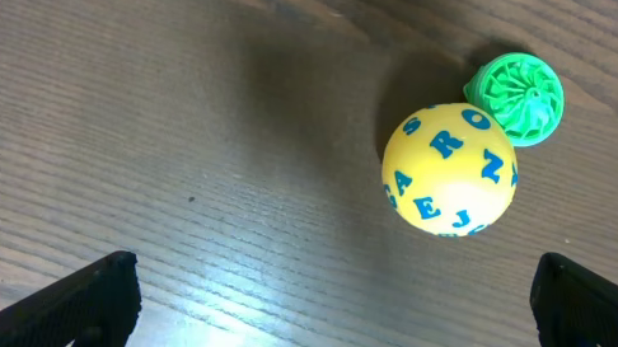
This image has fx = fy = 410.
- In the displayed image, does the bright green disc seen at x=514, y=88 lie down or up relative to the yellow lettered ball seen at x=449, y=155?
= up
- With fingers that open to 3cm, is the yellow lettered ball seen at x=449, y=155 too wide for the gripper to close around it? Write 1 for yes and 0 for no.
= 1
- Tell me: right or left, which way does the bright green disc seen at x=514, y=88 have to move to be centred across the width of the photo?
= left
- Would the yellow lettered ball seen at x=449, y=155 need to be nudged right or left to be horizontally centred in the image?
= left
